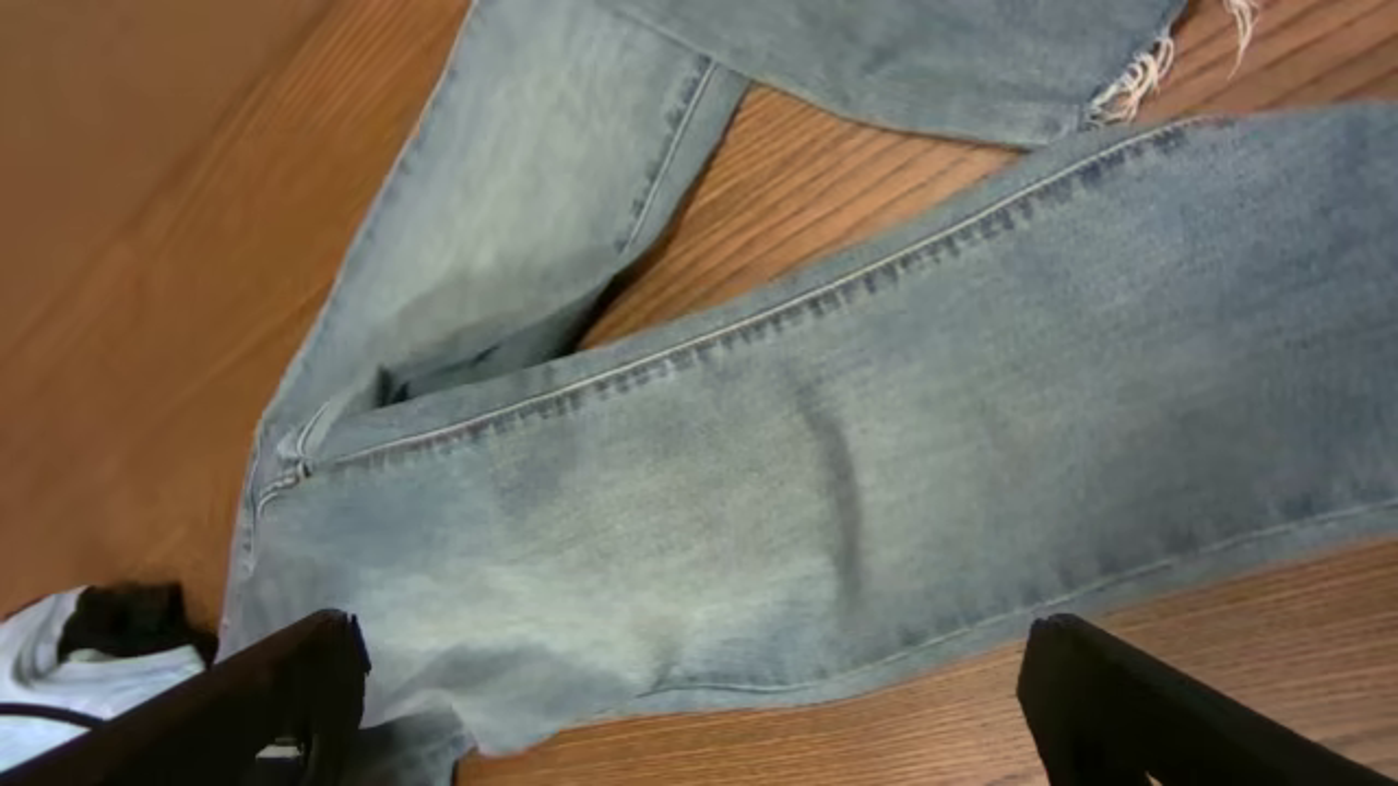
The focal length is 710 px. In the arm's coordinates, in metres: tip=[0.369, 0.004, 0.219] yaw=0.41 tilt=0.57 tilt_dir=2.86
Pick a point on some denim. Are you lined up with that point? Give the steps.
Denim: pixel (877, 437)
Going straight down, the gripper lands at: (934, 439)
Error right in the picture: about -0.023 m
Error up in the picture: about -0.001 m
Picture right, in the arm's axes = (cos(yaw), sin(yaw)) = (cos(0.41), sin(0.41)) = (0.917, 0.399)
Picture up, in the arm's axes = (-sin(yaw), cos(yaw)) = (-0.399, 0.917)
Move = error right * picture right + error up * picture up = -0.023 * (0.917, 0.399) + (-0.001) * (-0.399, 0.917) = (-0.021, -0.010) m
New position = tip + move = (0.369, 0.004) + (-0.021, -0.010) = (0.348, -0.006) m
Distance to move = sqrt((-0.021)^2 + (-0.010)^2) = 0.023 m
Lined up (within 0.02 m)? 0.023 >= 0.02, so no
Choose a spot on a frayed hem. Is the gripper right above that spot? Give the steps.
Frayed hem: pixel (1136, 79)
Going straight down, the gripper lands at: (934, 439)
Error right in the picture: about 0.066 m
Error up in the picture: about 0.137 m
Picture right, in the arm's axes = (cos(yaw), sin(yaw)) = (cos(0.41), sin(0.41)) = (0.917, 0.399)
Picture up, in the arm's axes = (-sin(yaw), cos(yaw)) = (-0.399, 0.917)
Move = error right * picture right + error up * picture up = 0.066 * (0.917, 0.399) + 0.137 * (-0.399, 0.917) = (0.006, 0.152) m
New position = tip + move = (0.369, 0.004) + (0.006, 0.152) = (0.375, 0.156) m
Distance to move = sqrt(0.006^2 + 0.152^2) = 0.152 m
Lined up (within 0.02 m)? 0.152 >= 0.02, so no
